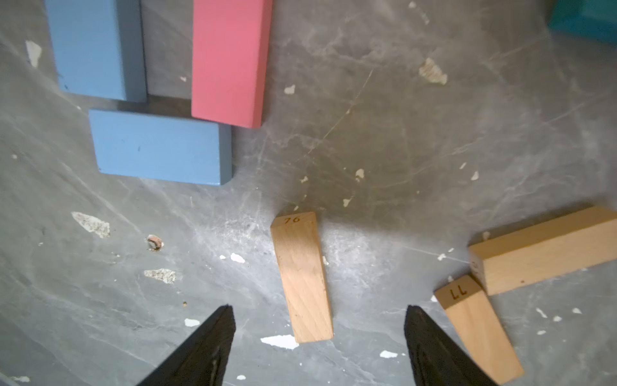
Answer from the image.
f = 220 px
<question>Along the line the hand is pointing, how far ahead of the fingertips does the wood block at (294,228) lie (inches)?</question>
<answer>1.3 inches</answer>
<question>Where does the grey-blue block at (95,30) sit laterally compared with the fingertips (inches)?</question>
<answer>left by 3.7 inches</answer>
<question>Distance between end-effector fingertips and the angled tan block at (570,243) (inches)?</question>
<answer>5.6 inches</answer>
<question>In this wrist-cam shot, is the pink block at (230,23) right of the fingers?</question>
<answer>no</answer>
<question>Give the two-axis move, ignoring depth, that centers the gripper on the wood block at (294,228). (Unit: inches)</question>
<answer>left by 0.5 inches, up by 0.8 inches</answer>
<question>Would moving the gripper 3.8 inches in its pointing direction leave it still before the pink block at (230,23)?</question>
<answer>no</answer>
